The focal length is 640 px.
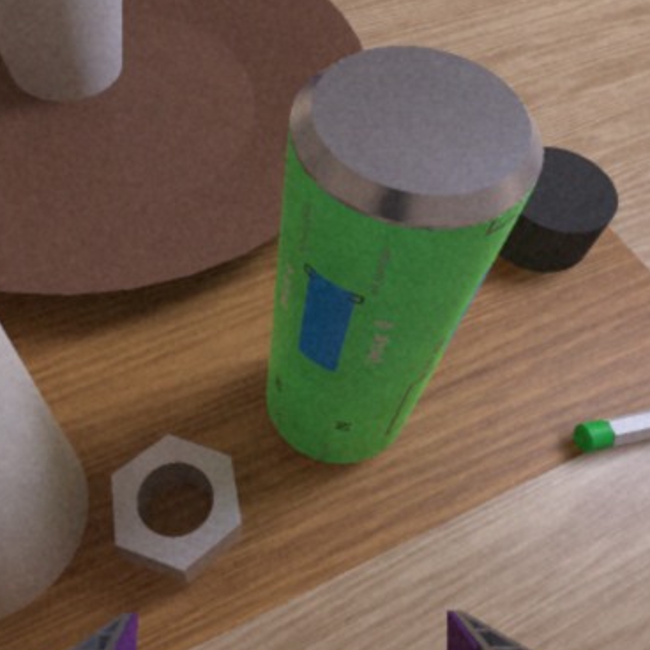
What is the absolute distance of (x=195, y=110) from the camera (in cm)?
32.0

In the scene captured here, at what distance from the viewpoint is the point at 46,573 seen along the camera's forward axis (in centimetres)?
18.9

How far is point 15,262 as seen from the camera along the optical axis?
0.24m

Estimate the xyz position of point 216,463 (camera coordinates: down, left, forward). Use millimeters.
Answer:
(45, 36, 206)

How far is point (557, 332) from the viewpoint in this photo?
276 mm

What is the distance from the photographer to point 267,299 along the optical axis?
26.8 centimetres

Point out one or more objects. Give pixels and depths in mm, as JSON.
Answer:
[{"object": "cap", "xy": [560, 214], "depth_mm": 275}, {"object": "can", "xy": [387, 237], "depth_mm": 127}, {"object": "plate", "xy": [87, 165], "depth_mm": 292}, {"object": "nut", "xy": [158, 476], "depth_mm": 208}]

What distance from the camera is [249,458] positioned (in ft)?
0.75

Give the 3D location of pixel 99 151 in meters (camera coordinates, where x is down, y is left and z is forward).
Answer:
(-0.082, 0.106, 0.298)

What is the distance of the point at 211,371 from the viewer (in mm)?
246

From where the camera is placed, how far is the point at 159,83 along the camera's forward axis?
1.076 ft
